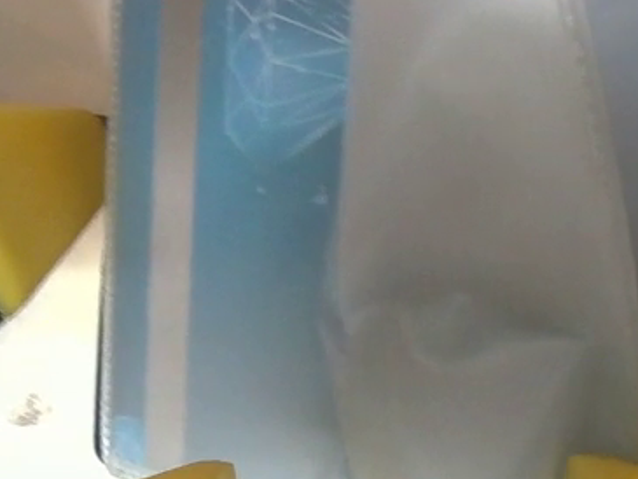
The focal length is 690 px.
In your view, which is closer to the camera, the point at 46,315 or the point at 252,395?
the point at 252,395

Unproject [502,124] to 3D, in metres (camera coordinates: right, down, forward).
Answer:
(0.024, -0.015, 0.087)

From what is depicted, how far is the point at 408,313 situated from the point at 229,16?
0.055m

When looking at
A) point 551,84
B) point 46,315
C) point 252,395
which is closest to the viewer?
point 551,84

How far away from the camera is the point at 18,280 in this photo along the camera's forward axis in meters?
0.116

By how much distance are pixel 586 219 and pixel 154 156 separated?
0.241 ft

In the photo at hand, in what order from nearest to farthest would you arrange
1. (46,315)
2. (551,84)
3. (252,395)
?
1. (551,84)
2. (252,395)
3. (46,315)

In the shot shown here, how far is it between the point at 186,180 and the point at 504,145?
5.6cm

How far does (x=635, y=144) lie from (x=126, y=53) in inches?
3.37

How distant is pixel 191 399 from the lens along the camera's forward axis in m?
0.125

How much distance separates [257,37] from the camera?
4.28 inches

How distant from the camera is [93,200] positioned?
0.438 ft

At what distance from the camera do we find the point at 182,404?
126 mm

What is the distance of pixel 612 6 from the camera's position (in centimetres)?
8.5

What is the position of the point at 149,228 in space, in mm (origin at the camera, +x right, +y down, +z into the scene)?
(-30, -2, 125)

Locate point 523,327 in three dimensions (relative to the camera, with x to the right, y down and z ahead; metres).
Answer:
(0.027, 0.012, 0.089)

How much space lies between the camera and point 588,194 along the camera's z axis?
0.084 m

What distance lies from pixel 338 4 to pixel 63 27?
7.5 centimetres

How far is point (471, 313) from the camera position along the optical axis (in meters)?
0.091

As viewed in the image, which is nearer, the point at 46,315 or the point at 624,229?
the point at 624,229

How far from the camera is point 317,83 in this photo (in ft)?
0.341

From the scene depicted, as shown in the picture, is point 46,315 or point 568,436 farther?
point 46,315
